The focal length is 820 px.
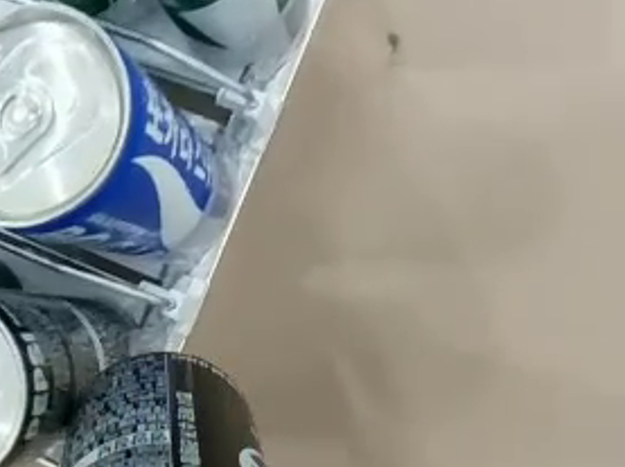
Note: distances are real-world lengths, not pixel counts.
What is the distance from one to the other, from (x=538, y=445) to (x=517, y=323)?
0.155 ft

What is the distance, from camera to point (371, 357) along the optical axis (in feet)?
1.00

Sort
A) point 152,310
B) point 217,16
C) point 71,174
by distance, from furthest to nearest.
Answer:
point 152,310 → point 217,16 → point 71,174

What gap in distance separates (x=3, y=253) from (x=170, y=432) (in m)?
0.18

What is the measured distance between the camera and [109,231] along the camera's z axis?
20.4 cm

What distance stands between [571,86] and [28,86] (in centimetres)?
21.7

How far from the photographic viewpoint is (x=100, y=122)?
0.570 ft

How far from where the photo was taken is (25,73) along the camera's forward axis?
17.4 centimetres

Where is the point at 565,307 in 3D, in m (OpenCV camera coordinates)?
(0.098, 0.027, 0.302)

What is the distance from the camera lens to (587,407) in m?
0.30

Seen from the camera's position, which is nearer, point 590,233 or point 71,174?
point 71,174

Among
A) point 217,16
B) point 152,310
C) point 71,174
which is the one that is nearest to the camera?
point 71,174

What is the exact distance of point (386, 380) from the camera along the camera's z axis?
0.993 ft

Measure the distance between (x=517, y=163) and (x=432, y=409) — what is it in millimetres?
99

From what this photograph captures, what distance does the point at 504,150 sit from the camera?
12.16 inches

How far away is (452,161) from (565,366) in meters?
0.09

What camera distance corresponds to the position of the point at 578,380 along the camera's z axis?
0.982 feet

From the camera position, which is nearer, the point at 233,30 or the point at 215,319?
the point at 233,30

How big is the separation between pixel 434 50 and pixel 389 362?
12.2 cm

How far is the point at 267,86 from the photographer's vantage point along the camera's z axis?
310 millimetres

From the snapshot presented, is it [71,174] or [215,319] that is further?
[215,319]

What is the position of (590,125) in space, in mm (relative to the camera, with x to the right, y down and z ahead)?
(110, -44, 308)

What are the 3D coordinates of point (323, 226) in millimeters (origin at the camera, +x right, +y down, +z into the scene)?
(4, -3, 309)
